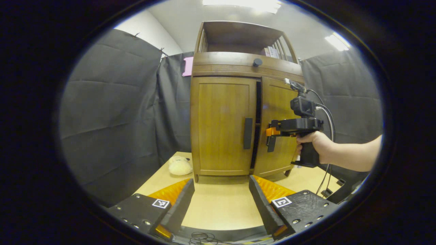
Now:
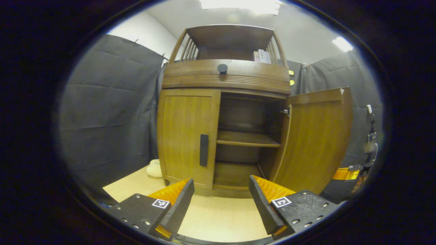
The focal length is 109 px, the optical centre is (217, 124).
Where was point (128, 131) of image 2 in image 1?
[135, 129]
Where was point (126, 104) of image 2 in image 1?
[129, 100]
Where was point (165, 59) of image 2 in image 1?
[163, 53]
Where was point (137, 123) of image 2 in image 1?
[142, 119]
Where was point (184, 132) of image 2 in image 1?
[223, 118]
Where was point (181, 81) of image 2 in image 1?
[215, 70]
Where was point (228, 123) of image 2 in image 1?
hidden
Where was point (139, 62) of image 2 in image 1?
[140, 56]
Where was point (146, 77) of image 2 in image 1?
[148, 72]
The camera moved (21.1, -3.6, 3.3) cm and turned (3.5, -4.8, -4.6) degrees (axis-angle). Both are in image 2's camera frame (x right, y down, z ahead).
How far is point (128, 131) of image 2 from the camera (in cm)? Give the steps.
Same point in image 1: (135, 129)
Lens distortion: too large to triangulate
Depth ~ 91.7 cm
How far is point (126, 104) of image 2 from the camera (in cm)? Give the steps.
Same point in image 1: (129, 100)
Lens distortion: too large to triangulate
Depth ~ 85.7 cm
